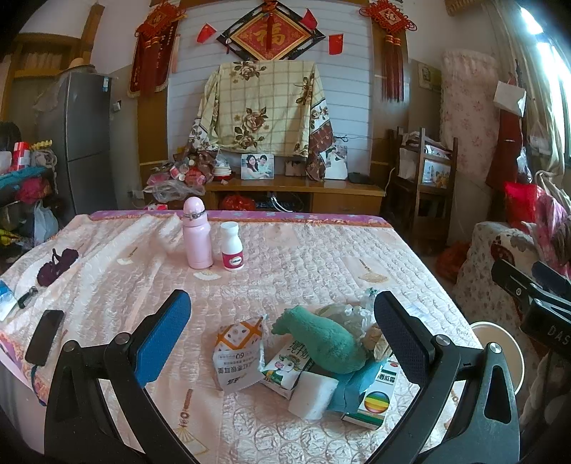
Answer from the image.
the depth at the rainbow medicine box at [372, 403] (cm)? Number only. 19.0
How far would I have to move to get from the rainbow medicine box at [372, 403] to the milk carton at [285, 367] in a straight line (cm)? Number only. 12.1
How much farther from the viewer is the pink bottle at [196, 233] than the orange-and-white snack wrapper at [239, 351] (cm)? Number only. 18.5
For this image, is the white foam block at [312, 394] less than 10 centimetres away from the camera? no
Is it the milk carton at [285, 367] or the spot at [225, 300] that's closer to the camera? milk carton at [285, 367]
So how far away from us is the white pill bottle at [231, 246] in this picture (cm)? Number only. 47.9
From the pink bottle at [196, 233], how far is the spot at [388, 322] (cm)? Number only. 44.6
